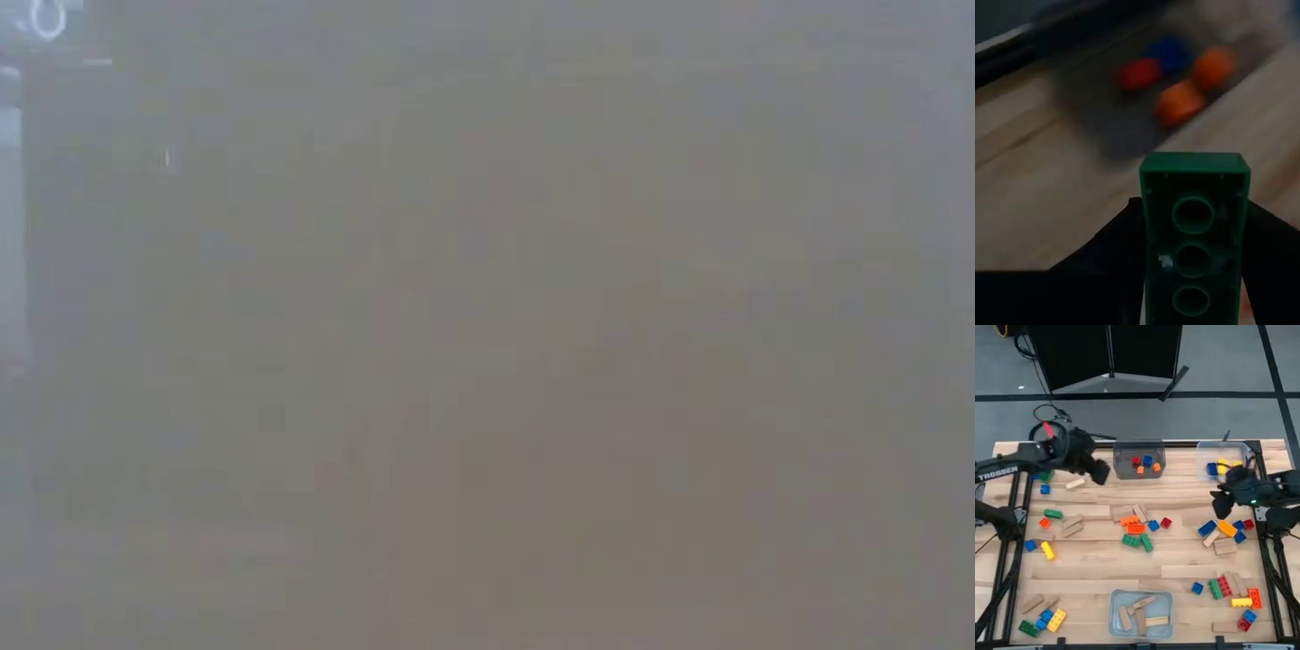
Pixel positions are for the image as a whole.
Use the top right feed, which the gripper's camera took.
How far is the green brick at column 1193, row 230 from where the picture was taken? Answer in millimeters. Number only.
84
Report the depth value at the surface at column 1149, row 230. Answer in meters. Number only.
0.089
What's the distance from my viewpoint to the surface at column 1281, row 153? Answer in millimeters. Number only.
339
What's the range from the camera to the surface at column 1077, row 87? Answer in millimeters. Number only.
309
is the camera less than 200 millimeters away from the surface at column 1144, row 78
no
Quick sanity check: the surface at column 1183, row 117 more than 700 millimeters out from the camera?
no
